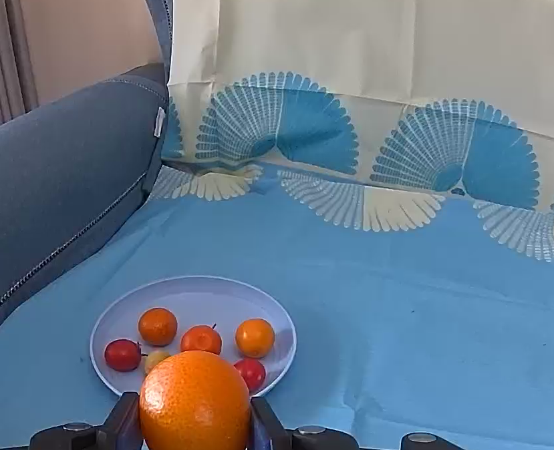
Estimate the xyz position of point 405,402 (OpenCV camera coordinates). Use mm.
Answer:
(122, 157, 426)

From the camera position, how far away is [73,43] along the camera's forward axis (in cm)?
105.9

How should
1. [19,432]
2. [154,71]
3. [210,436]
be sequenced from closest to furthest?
1. [210,436]
2. [19,432]
3. [154,71]

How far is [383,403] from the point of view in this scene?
426 millimetres

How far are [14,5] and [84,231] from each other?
2.494 ft

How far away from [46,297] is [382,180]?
522 millimetres

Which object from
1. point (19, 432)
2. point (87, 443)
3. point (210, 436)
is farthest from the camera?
point (19, 432)

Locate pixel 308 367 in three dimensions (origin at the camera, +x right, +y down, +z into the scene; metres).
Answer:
(0.032, 0.134, 0.465)

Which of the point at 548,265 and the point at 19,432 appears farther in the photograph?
the point at 548,265

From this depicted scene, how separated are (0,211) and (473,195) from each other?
26.16 inches

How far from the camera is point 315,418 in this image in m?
0.408

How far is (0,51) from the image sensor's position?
989mm

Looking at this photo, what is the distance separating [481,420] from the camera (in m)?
0.405

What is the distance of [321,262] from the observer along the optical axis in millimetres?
626

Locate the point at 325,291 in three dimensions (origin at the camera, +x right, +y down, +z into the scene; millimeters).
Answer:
(56, 75, 575)

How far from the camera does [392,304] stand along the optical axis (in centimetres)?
55.7

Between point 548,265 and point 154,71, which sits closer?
point 548,265

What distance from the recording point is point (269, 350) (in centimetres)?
46.4

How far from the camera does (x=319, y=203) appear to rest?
29.29 inches

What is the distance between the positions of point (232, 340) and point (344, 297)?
0.489 feet

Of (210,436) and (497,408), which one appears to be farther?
(497,408)

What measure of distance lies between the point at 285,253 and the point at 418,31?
0.398 metres

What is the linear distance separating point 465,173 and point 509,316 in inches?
10.98
